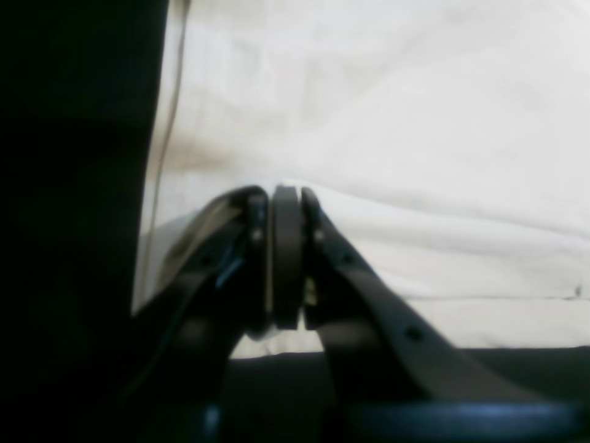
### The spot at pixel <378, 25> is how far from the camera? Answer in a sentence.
The scene depth at the spot at pixel <378, 25> is 7.5 inches.

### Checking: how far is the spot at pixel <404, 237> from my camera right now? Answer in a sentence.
The spot at pixel <404, 237> is at a depth of 7.4 inches.

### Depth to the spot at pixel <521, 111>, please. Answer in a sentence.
The spot at pixel <521, 111> has a depth from the camera of 9.3 inches.

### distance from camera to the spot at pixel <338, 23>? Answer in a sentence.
The distance from the camera to the spot at pixel <338, 23> is 7.1 inches.

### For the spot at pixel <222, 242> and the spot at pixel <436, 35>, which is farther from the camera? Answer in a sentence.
Given the spot at pixel <222, 242> and the spot at pixel <436, 35>, the farther one from the lens is the spot at pixel <436, 35>.

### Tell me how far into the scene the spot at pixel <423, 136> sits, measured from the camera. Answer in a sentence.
The estimated depth of the spot at pixel <423, 136> from the camera is 7.9 inches.

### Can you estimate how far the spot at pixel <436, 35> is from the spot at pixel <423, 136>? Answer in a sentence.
The 3D distance between the spot at pixel <423, 136> and the spot at pixel <436, 35> comes to 2.6 inches.

